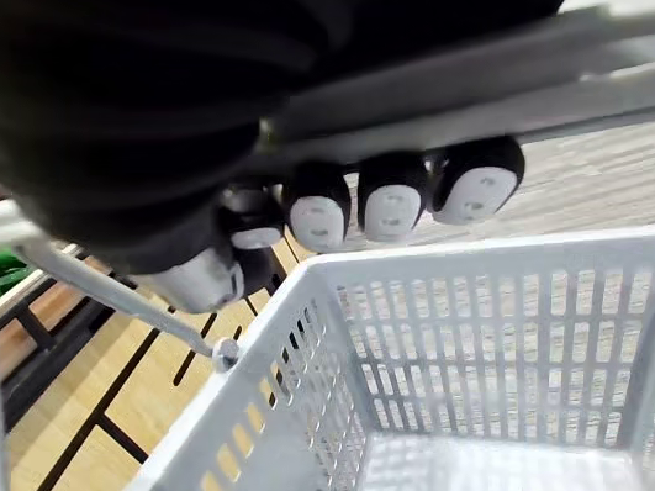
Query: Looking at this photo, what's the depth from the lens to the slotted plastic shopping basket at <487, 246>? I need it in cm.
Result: 26.8
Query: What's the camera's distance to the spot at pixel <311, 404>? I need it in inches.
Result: 11.1
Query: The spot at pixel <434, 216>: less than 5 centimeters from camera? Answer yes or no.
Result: No
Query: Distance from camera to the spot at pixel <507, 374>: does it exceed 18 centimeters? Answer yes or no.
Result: Yes
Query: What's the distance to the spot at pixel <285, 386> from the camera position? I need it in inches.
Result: 10.2
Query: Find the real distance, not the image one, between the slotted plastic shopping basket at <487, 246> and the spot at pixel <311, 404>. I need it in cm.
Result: 17.4
